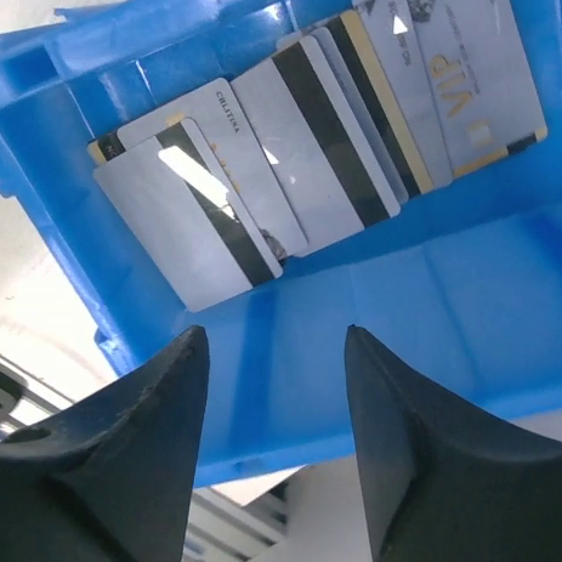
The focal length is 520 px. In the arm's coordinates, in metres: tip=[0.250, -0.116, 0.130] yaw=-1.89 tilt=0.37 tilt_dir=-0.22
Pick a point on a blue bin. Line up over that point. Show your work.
Blue bin: pixel (505, 301)
Spot straight below the gripper: (283, 194)
Gap right in the image ≈ 0.090 m
Gap up in the image ≈ -0.024 m
Image right, in the arm's axes = (cos(yaw), sin(yaw)) = (cos(-1.89), sin(-1.89)) = (-0.314, -0.949)
Image up, in the arm's axes = (-sin(yaw), cos(yaw)) = (0.949, -0.314)
Move = gap right × image right + gap up × image up = 0.090 × (-0.314, -0.949) + (-0.024) × (0.949, -0.314) = (-0.051, -0.078) m
Target = tip + move = (0.250, -0.116) + (-0.051, -0.078) = (0.199, -0.194) m
Length of the move = √((-0.051)² + (-0.078)²) = 0.093 m
Lined up before the move (within 0.02 m)? 0.093 ≥ 0.02, so no
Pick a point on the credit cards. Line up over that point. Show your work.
Credit cards: pixel (317, 131)
Spot straight below the gripper: (283, 194)
Gap right in the image ≈ 0.015 m
Gap up in the image ≈ 0.029 m
Image right, in the arm's axes = (cos(yaw), sin(yaw)) = (cos(-1.89), sin(-1.89)) = (-0.314, -0.949)
Image up, in the arm's axes = (-sin(yaw), cos(yaw)) = (0.949, -0.314)
Move = gap right × image right + gap up × image up = 0.015 × (-0.314, -0.949) + 0.029 × (0.949, -0.314) = (0.023, -0.023) m
Target = tip + move = (0.250, -0.116) + (0.023, -0.023) = (0.273, -0.139) m
Length of the move = √(0.023² + (-0.023)²) = 0.033 m
Lined up before the move (within 0.02 m)? 0.033 ≥ 0.02, so no
